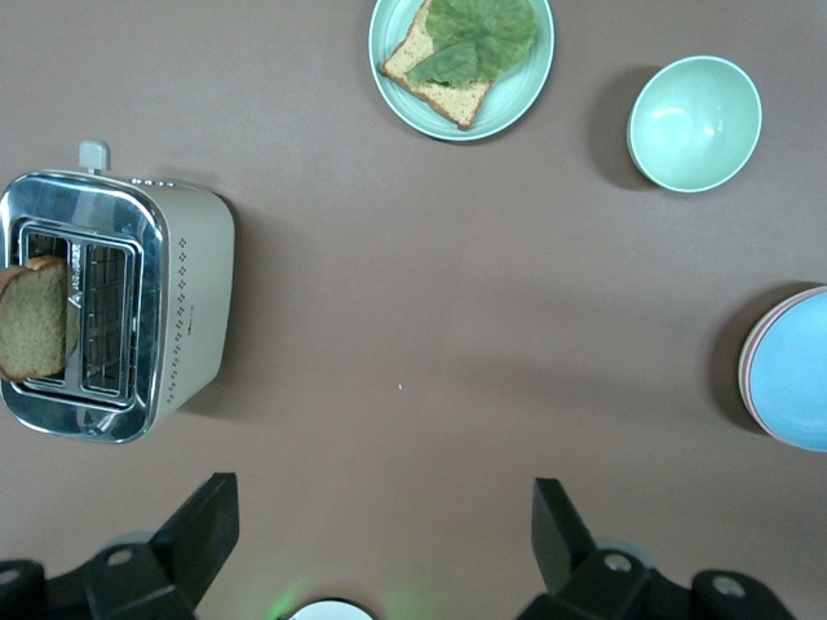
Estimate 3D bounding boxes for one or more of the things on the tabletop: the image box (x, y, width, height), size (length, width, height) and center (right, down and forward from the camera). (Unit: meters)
- mint green bowl: [628, 56, 134, 136], [0.132, 0.131, 0.042], [0.303, -0.200, 0.546] m

